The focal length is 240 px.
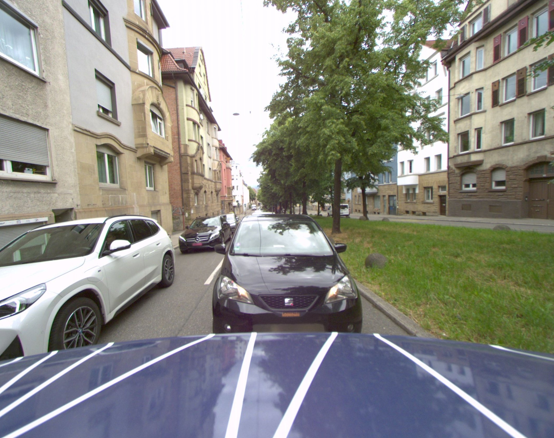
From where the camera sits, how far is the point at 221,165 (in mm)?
36644

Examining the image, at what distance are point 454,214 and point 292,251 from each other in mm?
26176

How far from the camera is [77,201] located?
7.94 metres

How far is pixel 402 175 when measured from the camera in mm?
30871

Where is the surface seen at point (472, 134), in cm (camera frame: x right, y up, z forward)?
(1596, 700, 2139)

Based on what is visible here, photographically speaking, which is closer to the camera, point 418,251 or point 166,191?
point 418,251

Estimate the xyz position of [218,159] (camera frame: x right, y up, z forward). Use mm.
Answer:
(-9162, 8910, 35112)

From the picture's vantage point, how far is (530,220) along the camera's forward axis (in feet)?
59.8

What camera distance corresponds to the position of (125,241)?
3.85 m

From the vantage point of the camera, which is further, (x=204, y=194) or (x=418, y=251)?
(x=204, y=194)

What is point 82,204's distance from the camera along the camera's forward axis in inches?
324

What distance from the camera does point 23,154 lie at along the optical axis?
6120 millimetres

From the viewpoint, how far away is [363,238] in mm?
10432

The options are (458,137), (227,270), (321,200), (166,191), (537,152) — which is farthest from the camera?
(321,200)

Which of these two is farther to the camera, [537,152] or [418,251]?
[537,152]

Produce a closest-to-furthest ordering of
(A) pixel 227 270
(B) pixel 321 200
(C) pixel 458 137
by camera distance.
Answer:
(A) pixel 227 270, (C) pixel 458 137, (B) pixel 321 200

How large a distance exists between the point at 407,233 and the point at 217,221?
8.60m

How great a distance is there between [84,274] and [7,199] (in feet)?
18.4

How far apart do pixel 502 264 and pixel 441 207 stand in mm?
24004

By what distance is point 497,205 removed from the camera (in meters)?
20.3

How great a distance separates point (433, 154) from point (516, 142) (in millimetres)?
8173

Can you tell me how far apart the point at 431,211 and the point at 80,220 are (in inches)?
1204

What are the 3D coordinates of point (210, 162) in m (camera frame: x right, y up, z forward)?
(-9.41, 7.84, 31.95)
